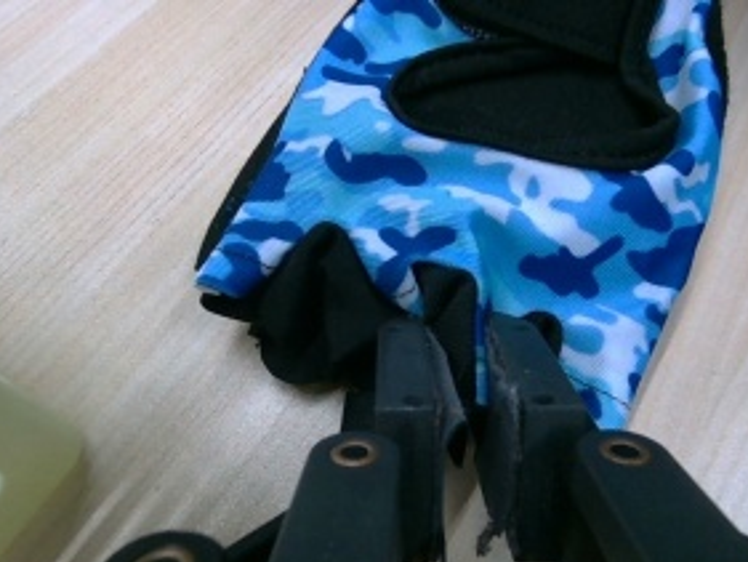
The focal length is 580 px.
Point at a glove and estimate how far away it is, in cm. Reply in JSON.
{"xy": [475, 179], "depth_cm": 9.3}
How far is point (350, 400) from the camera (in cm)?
9.2
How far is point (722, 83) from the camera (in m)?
0.103
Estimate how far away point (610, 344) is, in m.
0.095
